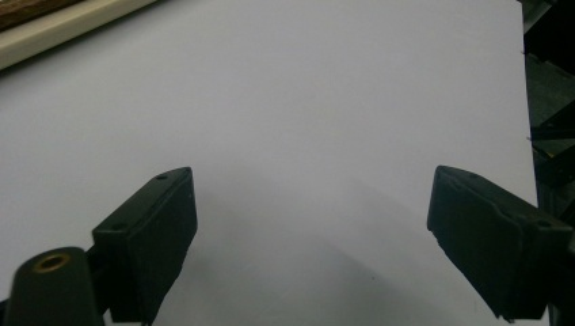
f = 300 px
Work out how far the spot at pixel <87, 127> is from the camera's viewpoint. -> About 125 mm from the camera.
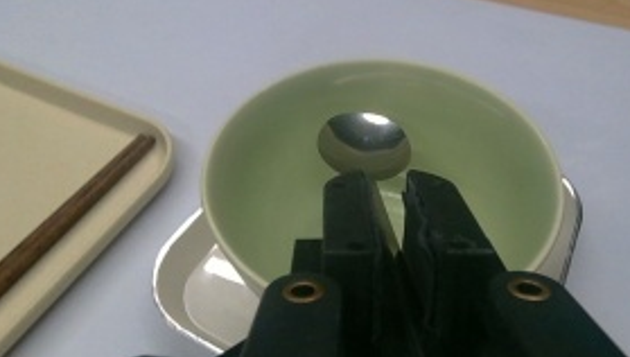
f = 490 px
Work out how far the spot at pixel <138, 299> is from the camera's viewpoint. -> About 215 mm from the camera.
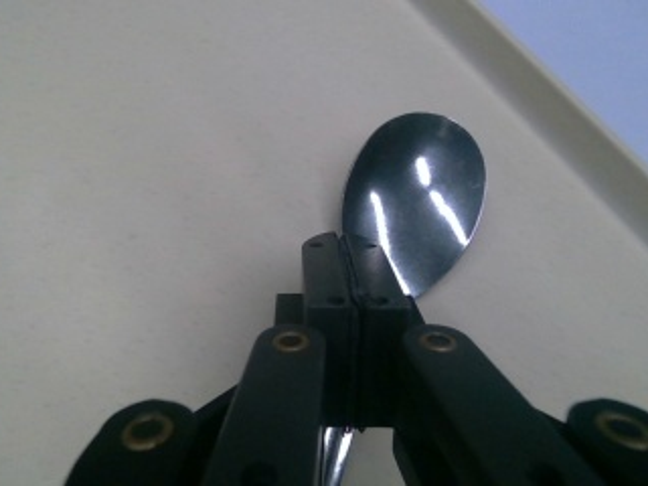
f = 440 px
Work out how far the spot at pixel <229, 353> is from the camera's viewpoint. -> About 104 mm from the camera.
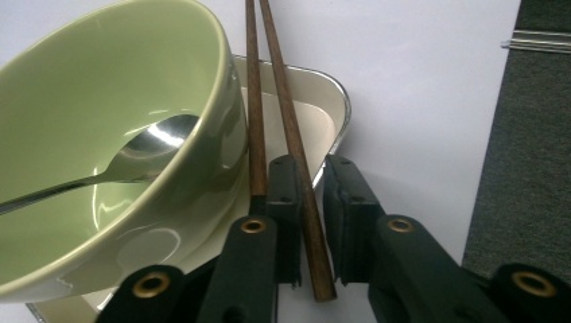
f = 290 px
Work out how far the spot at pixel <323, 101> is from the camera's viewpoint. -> About 150 mm from the camera.
